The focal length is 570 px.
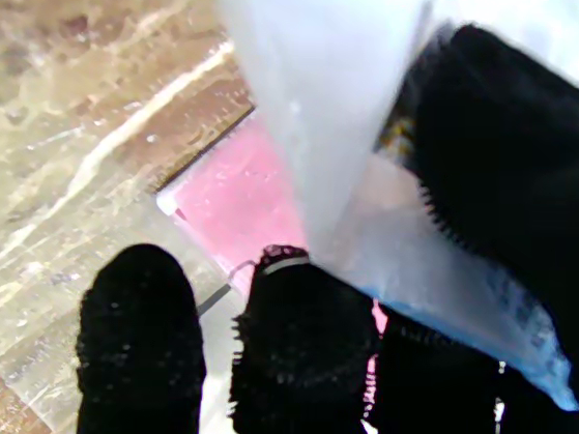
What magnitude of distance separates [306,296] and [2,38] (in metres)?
0.061

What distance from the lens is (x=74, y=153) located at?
0.477 ft

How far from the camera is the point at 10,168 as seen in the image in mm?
132

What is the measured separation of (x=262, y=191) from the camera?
200mm

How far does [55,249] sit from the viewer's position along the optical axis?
18.3 cm

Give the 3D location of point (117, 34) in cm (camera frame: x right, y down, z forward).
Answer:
(-3.1, -3.4, 11.9)

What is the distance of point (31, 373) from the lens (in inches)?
11.23

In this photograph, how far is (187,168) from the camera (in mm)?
203

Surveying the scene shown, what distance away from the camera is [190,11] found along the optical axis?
0.425 ft

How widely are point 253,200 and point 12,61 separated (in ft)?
0.330

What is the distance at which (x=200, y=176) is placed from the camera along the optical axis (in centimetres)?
20.2

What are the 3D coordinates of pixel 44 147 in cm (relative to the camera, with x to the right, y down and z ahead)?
(-4.9, -1.4, 13.4)

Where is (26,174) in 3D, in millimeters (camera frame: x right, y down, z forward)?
(-55, -8, 138)

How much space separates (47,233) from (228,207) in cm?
5.4

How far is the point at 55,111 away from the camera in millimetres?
126
